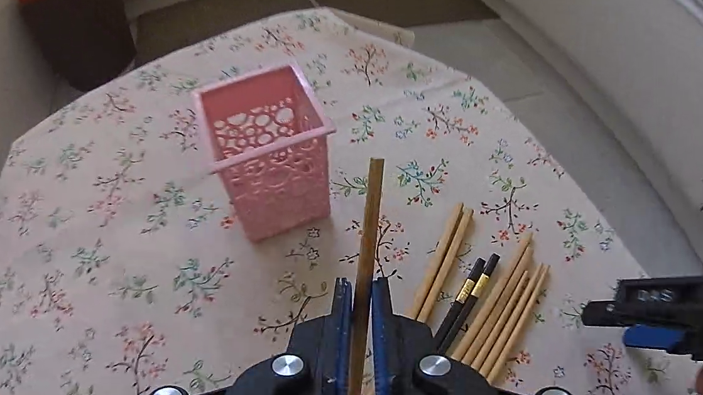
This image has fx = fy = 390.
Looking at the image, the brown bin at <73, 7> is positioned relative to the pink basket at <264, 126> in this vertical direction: up.
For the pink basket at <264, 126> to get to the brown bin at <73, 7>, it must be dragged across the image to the left.
